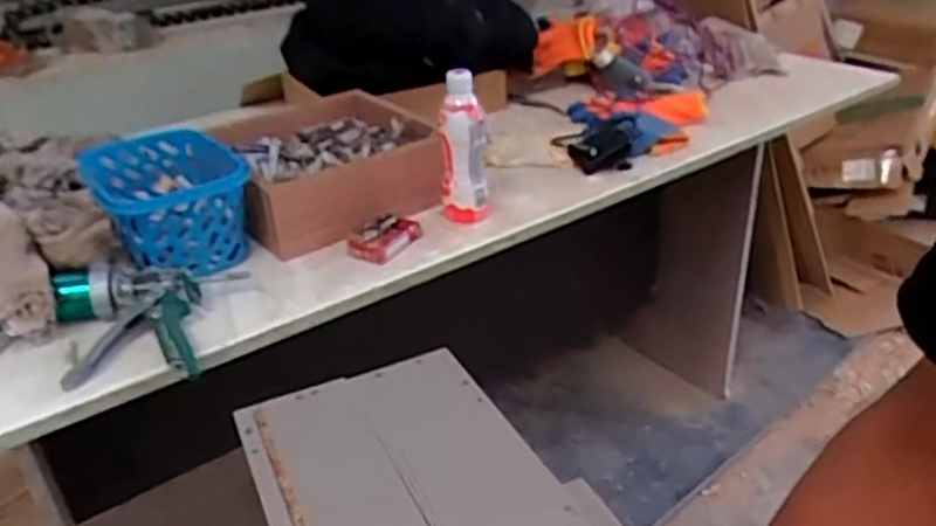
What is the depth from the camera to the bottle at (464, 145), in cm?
105.1
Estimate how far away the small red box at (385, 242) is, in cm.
101.1
